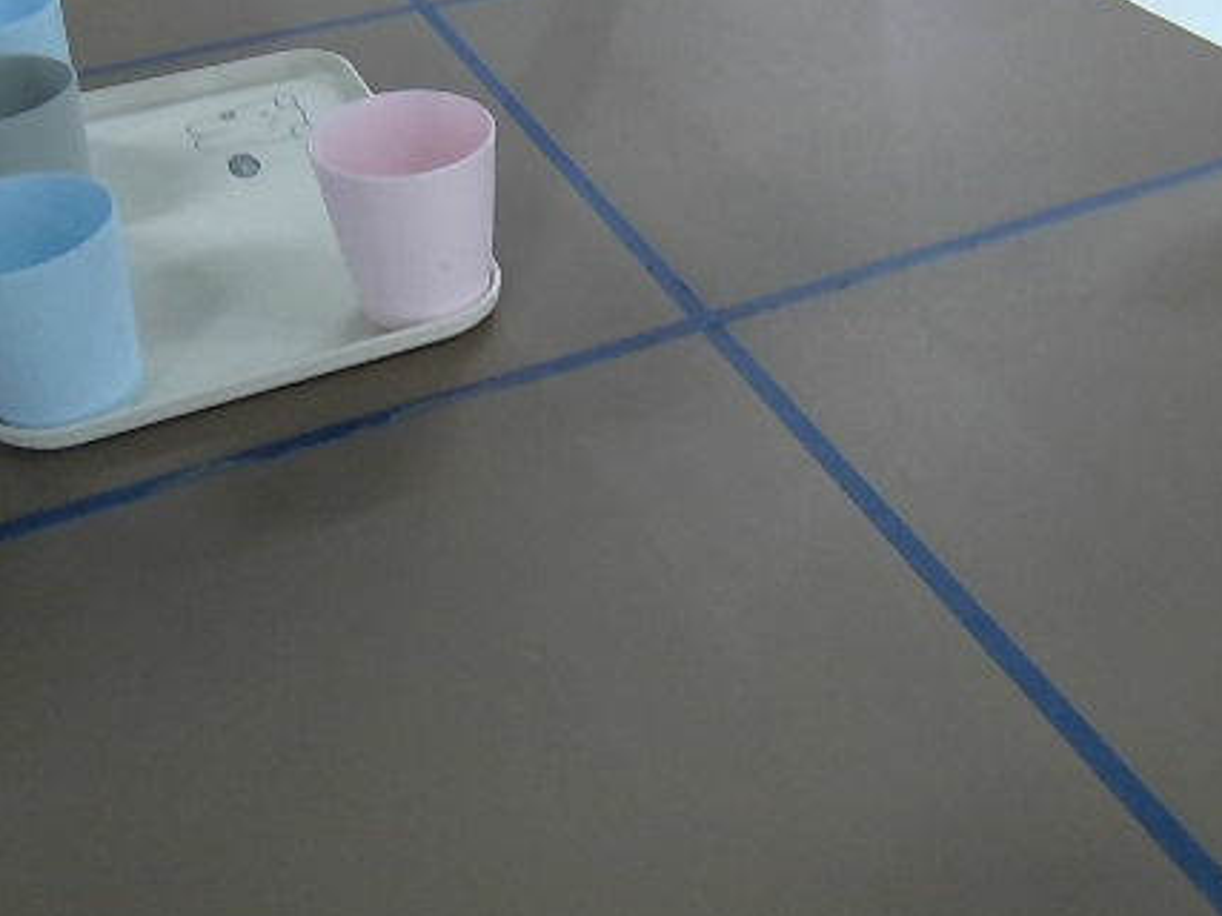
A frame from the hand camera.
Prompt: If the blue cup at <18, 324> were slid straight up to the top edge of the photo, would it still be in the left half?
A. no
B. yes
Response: B. yes

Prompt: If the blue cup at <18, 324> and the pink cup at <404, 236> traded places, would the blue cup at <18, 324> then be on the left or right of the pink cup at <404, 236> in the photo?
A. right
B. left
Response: A. right

